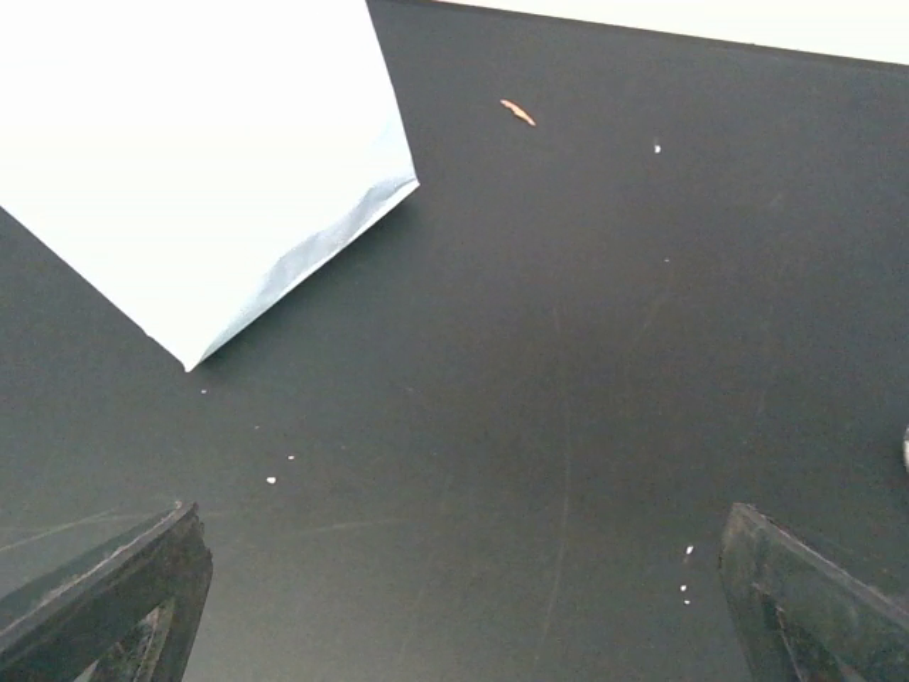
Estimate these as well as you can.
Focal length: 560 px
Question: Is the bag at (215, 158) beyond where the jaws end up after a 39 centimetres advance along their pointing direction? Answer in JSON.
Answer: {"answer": false}

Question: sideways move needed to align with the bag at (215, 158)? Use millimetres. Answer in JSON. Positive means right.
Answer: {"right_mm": -135}

